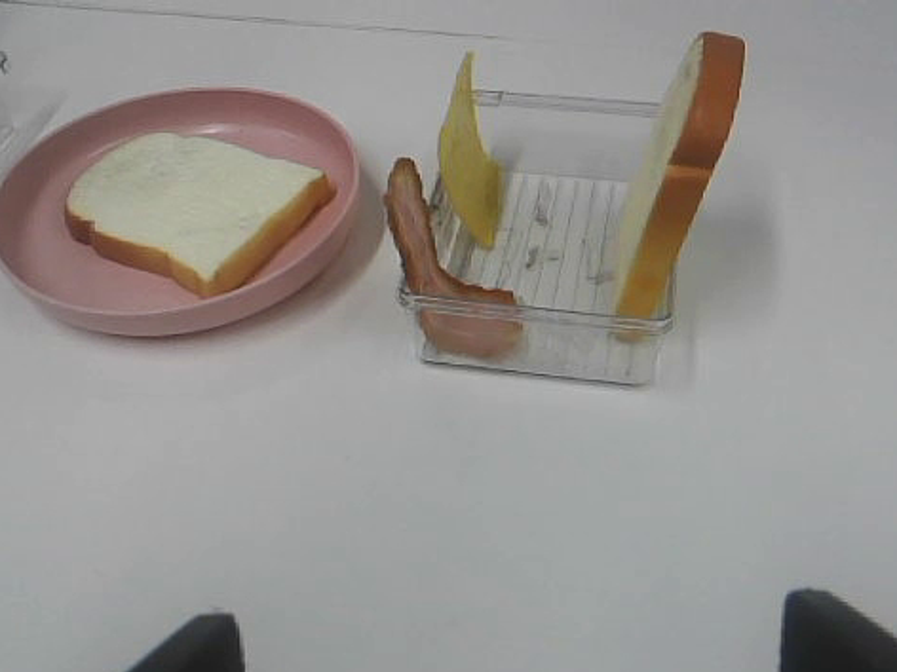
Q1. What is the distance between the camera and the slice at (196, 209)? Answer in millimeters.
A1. 528 millimeters

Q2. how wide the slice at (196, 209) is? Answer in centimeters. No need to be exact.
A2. 13 centimeters

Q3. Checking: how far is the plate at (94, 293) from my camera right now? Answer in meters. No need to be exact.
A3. 0.52 meters

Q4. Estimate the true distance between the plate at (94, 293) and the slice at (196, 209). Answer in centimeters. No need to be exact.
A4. 7 centimeters

